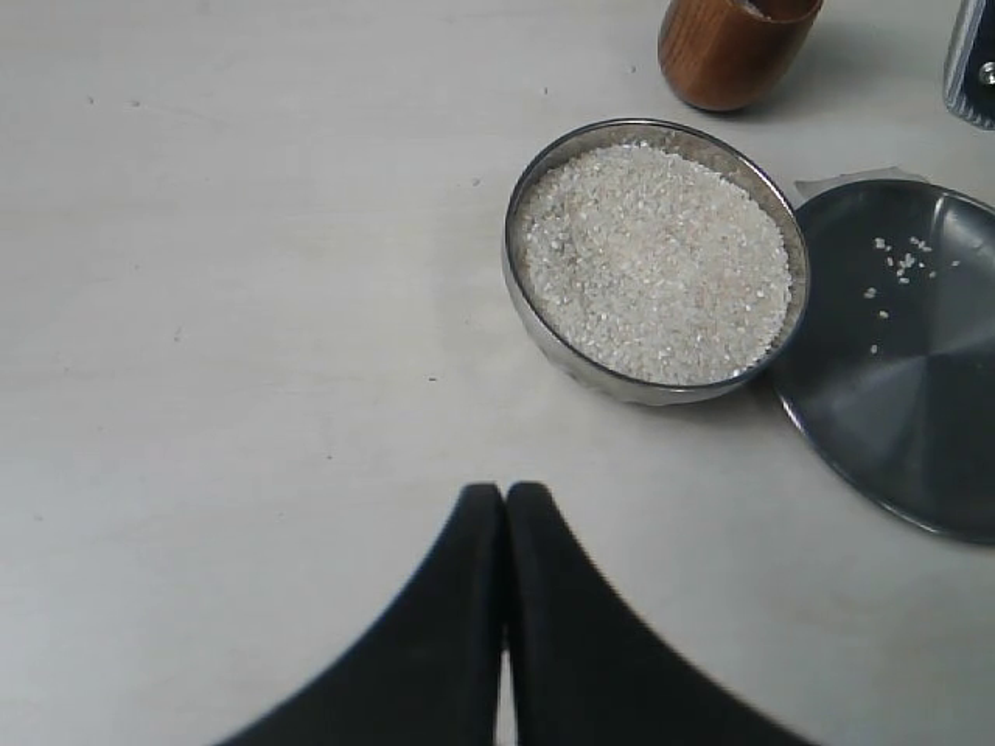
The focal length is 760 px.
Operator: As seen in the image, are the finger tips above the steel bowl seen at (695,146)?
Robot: No.
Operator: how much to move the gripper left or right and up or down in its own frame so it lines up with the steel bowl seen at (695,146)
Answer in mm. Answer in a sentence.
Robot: The gripper should go 95 mm to the right and 29 mm up.
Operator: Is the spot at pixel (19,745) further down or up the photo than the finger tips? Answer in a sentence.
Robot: The spot at pixel (19,745) is further down in the photo.
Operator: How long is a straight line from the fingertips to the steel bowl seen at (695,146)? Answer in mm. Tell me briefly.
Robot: The steel bowl seen at (695,146) is 295 mm away.
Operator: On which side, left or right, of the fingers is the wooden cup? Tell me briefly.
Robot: Pretty sure it's right.
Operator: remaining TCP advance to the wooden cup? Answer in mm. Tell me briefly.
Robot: Roughly 331 mm.
